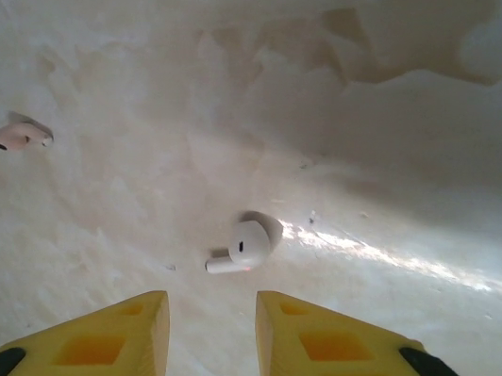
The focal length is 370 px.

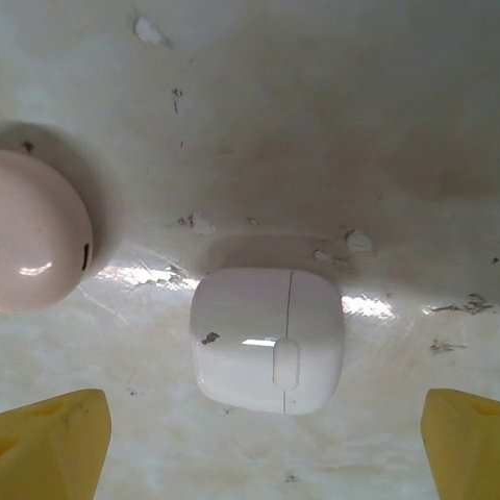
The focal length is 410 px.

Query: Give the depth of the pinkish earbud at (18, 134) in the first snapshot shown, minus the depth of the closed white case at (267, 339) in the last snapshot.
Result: 0.080 meters
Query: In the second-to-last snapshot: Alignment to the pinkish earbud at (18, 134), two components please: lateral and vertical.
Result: Left by 0.099 meters; up by 0.006 meters
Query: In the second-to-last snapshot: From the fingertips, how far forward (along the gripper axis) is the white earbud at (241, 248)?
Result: 0.041 meters
